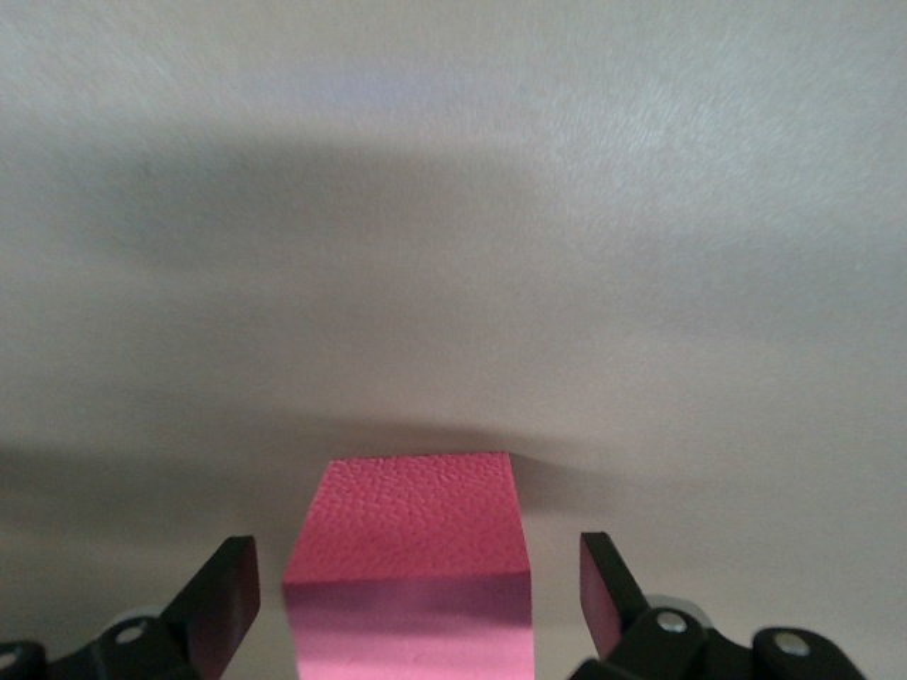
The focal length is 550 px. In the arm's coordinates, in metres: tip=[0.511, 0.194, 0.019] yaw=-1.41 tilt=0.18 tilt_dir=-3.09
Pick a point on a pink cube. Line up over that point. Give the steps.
Pink cube: pixel (407, 587)
Spot straight below the gripper: (420, 541)
Gap right in the picture ≈ 0.000 m
Gap up in the picture ≈ 0.011 m (measured parallel to the ground, though from here the point appears below the landing spot)
Picture right, in the arm's axes = (cos(yaw), sin(yaw)) = (cos(-1.41), sin(-1.41)) = (0.160, -0.987)
Picture up, in the arm's axes = (-sin(yaw), cos(yaw)) = (0.987, 0.160)
Move = gap right × picture right + gap up × picture up = 0.000 × (0.160, -0.987) + 0.011 × (0.987, 0.160) = (0.011, 0.002) m
Goal = tip + move = (0.511, 0.194) + (0.011, 0.002) = (0.522, 0.196) m
Length of the move = √(0.011² + 0.002²) = 0.011 m
Lined up to begin with (within 0.02 m)? 0.011 < 0.02, so yes
